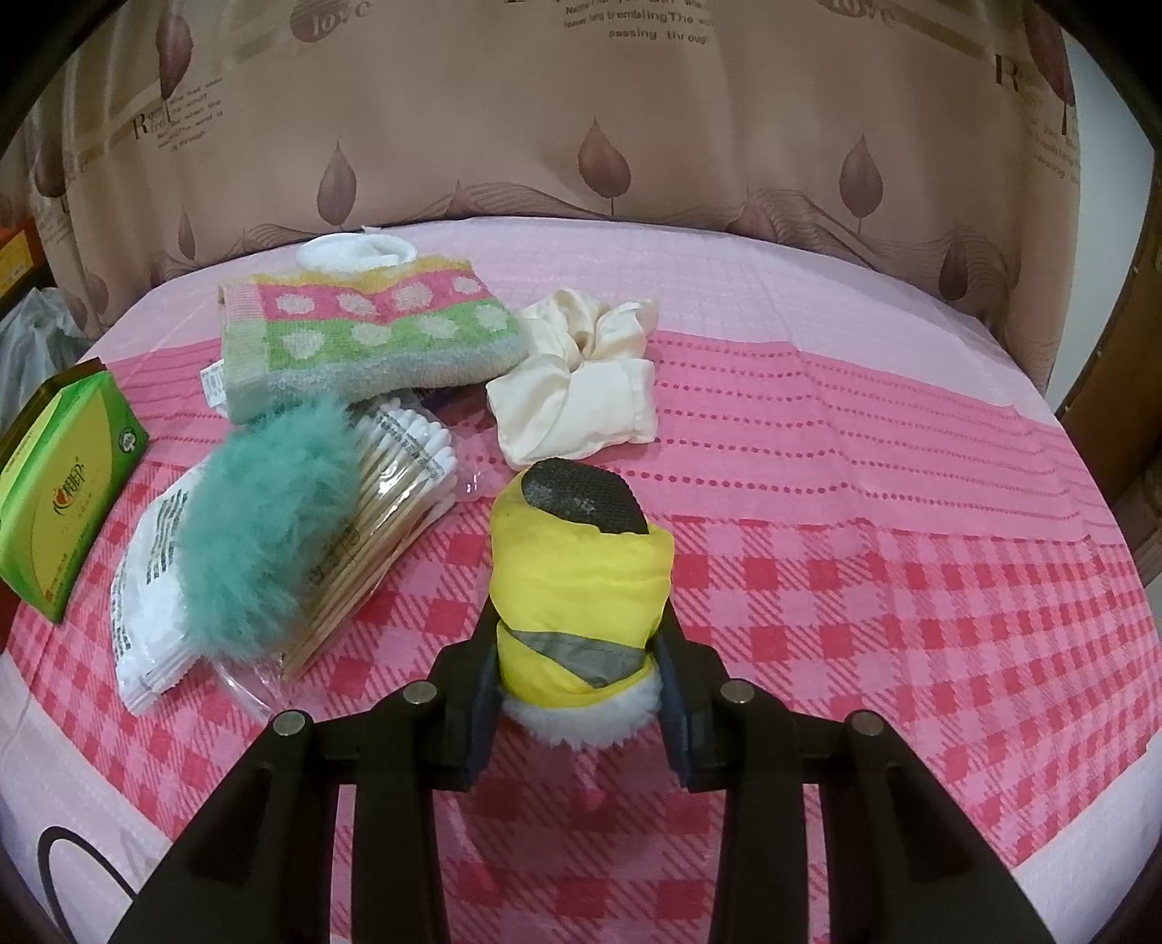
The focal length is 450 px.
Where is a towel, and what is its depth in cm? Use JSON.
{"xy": [579, 398], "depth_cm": 15.9}
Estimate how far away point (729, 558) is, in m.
0.148
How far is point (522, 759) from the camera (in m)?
0.105
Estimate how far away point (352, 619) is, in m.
0.128
